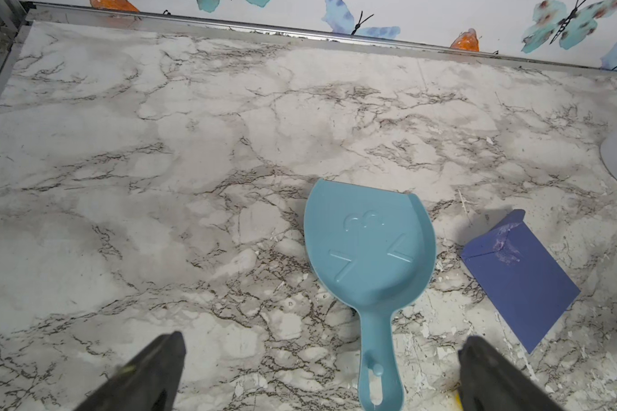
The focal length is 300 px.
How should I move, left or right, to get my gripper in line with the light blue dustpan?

right

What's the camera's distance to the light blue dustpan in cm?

32.7

